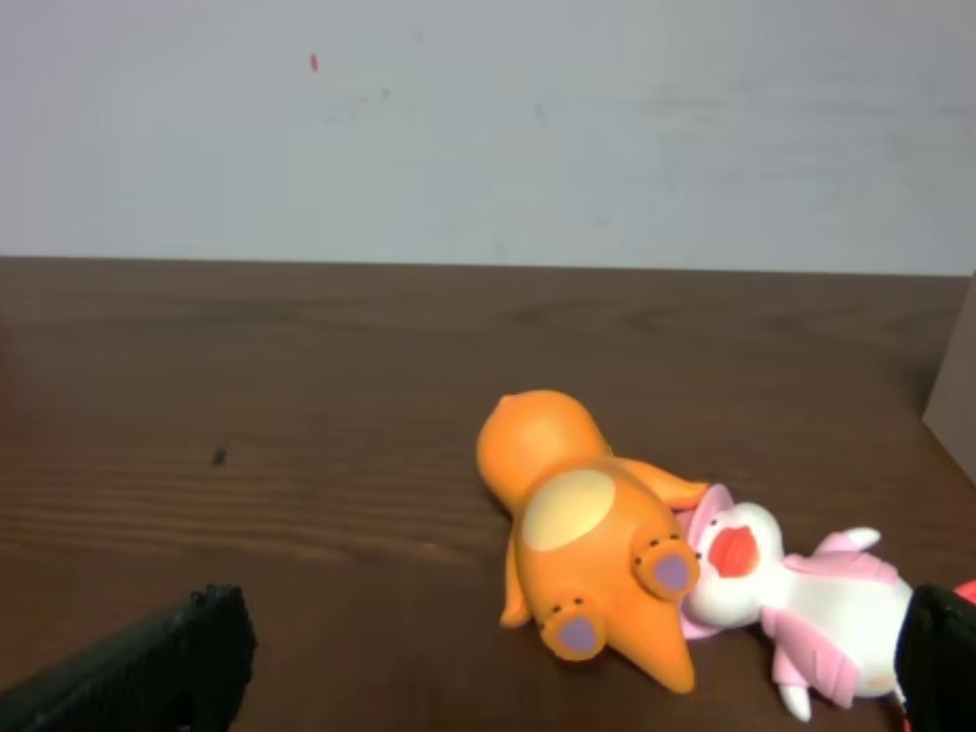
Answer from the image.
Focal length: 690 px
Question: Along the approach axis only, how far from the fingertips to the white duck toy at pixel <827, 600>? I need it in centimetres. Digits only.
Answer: 12.4

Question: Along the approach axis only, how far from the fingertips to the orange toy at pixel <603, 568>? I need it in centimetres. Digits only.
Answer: 11.9

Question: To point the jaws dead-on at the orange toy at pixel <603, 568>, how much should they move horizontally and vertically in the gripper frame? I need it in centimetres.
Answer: 1.4 right and 9.6 down

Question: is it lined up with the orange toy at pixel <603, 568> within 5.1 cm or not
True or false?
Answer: False.

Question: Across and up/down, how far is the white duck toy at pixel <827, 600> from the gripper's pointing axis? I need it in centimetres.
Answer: 9.9 right and 11.5 down

